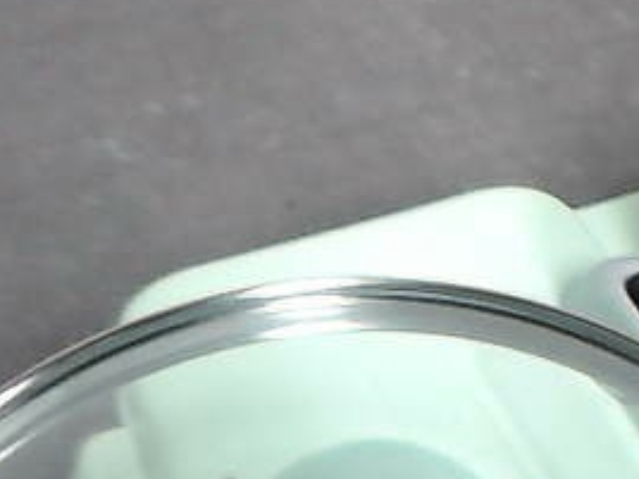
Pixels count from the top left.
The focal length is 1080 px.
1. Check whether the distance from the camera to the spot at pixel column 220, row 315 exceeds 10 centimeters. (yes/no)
yes
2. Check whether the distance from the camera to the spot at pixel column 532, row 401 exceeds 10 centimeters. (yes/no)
yes
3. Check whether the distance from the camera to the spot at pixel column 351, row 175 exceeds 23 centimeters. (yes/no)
yes
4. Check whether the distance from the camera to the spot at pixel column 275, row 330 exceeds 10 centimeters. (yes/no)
yes
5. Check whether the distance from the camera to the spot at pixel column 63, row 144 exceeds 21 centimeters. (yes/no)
yes
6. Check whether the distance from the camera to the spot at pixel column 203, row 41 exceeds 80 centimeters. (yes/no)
no
